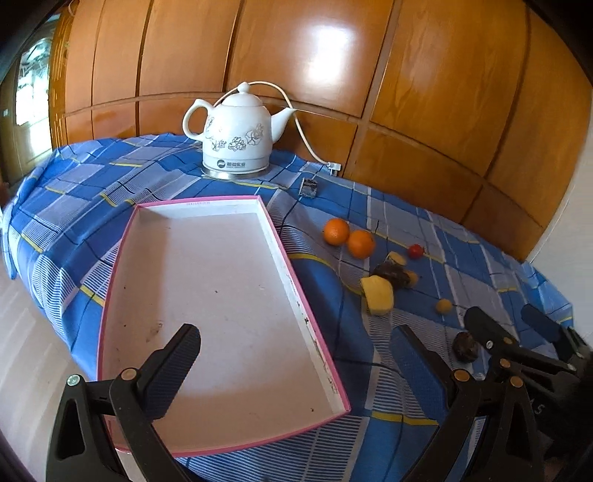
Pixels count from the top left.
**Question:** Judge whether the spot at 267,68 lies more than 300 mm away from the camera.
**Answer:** Yes.

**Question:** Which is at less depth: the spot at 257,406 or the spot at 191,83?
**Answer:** The spot at 257,406.

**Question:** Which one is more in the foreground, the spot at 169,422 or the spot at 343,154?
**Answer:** The spot at 169,422.

